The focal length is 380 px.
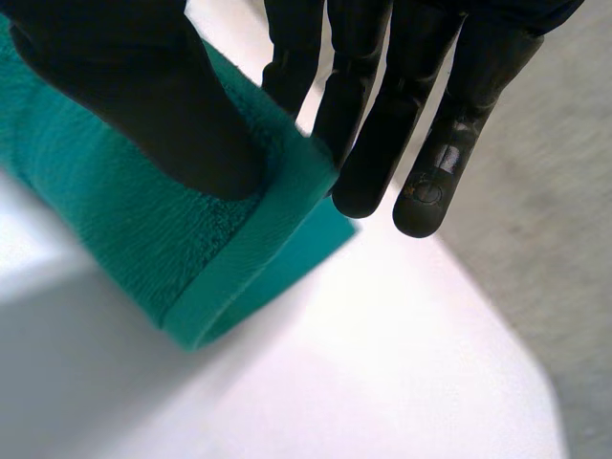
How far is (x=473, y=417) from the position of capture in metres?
0.360

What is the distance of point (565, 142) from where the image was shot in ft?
1.760

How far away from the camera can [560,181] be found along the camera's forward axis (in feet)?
1.807

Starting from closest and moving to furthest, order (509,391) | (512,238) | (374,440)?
(374,440)
(509,391)
(512,238)

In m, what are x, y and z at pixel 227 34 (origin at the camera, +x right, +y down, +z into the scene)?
(-0.110, -0.280, 0.547)

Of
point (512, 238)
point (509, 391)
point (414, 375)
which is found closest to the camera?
point (414, 375)

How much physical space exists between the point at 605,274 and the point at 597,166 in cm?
16.2

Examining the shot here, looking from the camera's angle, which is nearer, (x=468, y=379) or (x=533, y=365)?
(x=468, y=379)

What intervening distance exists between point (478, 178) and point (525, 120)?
10.4cm

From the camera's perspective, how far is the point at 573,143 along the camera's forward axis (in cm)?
53.3

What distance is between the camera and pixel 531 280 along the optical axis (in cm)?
60.1

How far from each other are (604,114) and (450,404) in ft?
1.483

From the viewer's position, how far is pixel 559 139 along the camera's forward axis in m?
0.538

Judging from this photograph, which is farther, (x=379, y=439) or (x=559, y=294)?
(x=559, y=294)

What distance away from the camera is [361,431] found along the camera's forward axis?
24.7 centimetres

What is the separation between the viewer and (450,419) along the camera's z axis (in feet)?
1.080

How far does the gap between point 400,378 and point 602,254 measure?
439 mm

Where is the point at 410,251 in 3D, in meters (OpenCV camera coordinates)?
(0.151, 0.036, 0.527)

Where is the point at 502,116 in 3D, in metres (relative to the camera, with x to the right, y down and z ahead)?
(0.301, -0.166, 0.564)

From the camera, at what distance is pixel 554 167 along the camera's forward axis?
0.550 metres

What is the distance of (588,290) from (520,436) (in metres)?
0.283

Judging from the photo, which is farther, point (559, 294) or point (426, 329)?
point (559, 294)

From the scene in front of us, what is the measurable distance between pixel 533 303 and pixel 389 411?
17.85 inches
